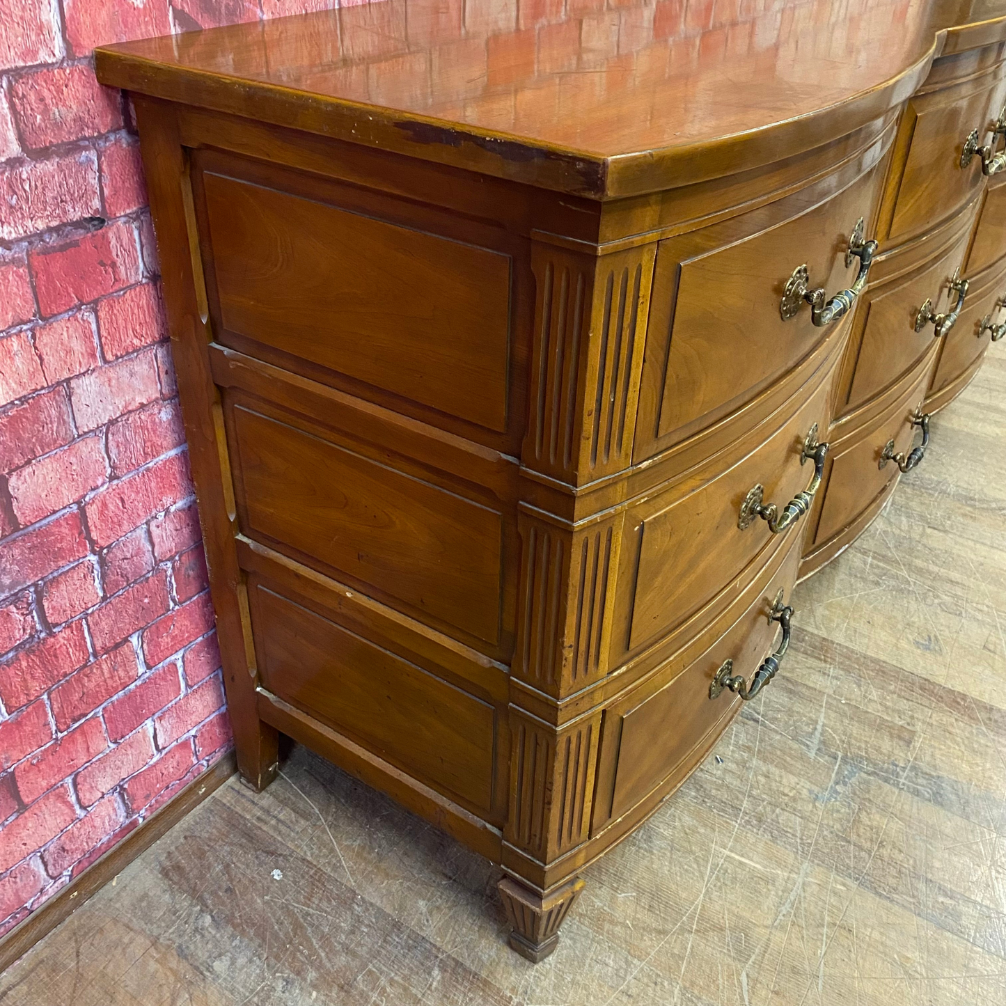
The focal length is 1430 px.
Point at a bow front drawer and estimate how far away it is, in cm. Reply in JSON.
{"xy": [752, 301], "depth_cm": 128.0}
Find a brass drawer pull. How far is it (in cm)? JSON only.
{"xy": [766, 663], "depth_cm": 163.6}
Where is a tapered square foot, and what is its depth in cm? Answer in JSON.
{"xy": [536, 915], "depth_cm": 152.6}
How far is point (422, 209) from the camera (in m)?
1.207
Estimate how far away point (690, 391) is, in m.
1.266
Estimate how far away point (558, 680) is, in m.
1.334
